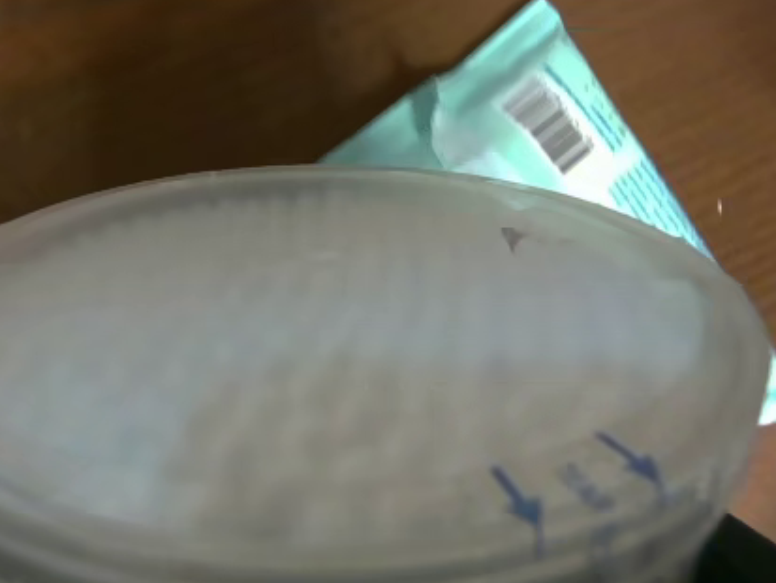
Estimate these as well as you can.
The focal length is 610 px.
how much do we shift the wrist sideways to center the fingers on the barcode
5.3 centimeters to the right
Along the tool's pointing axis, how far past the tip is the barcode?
roughly 8.3 centimeters
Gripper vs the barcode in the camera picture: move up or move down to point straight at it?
up
